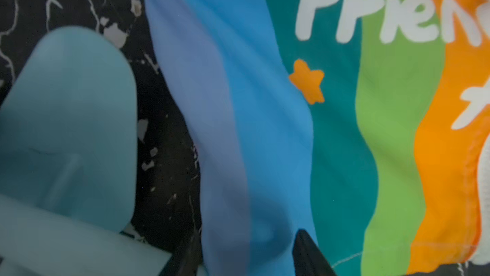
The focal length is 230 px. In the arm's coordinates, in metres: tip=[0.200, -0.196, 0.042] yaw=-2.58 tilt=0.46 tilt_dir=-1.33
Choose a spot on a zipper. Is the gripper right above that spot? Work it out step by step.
Zipper: pixel (486, 176)
Going straight down, the gripper lands at: (244, 223)
Error right in the picture ≈ 0.136 m
Error up in the picture ≈ 0.015 m
Picture right, in the arm's axes = (cos(yaw), sin(yaw)) = (cos(-2.58), sin(-2.58)) = (-0.846, -0.533)
Picture up, in the arm's axes = (-sin(yaw), cos(yaw)) = (0.533, -0.846)
Move = error right · picture right + error up · picture up = 0.136 · (-0.846, -0.533) + 0.015 · (0.533, -0.846) = (-0.107, -0.085) m
Target = tip + move = (0.200, -0.196) + (-0.107, -0.085) = (0.093, -0.281) m
Length of the move = √((-0.107)² + (-0.085)²) = 0.137 m
Lined up (within 0.02 m)? 0.137 ≥ 0.02, so no
